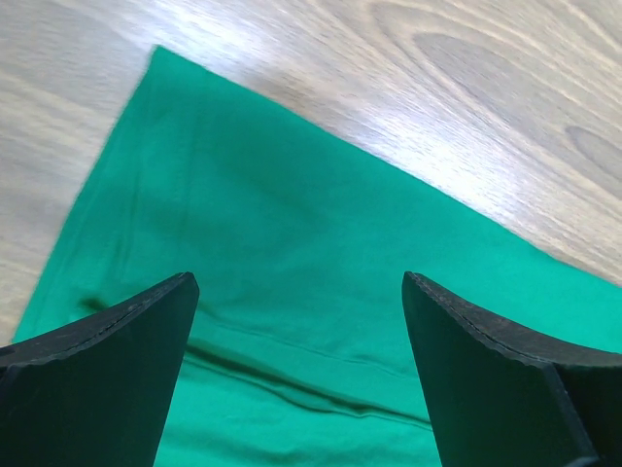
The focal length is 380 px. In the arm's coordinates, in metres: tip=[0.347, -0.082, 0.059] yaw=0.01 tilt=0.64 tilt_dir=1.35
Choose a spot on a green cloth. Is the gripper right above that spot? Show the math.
Green cloth: pixel (298, 231)
Spot straight below the gripper: (286, 247)
Error right in the picture ≈ 0.006 m
Error up in the picture ≈ 0.008 m
Picture right, in the arm's axes = (cos(yaw), sin(yaw)) = (cos(0.01), sin(0.01)) = (1.000, 0.010)
Picture up, in the arm's axes = (-sin(yaw), cos(yaw)) = (-0.010, 1.000)
Move = error right × picture right + error up × picture up = 0.006 × (1.000, 0.010) + 0.008 × (-0.010, 1.000) = (0.006, 0.008) m
Target = tip + move = (0.347, -0.082) + (0.006, 0.008) = (0.353, -0.074) m
Distance to move = √(0.006² + 0.008²) = 0.010 m
Lined up (within 0.02 m)? 0.010 < 0.02, so yes
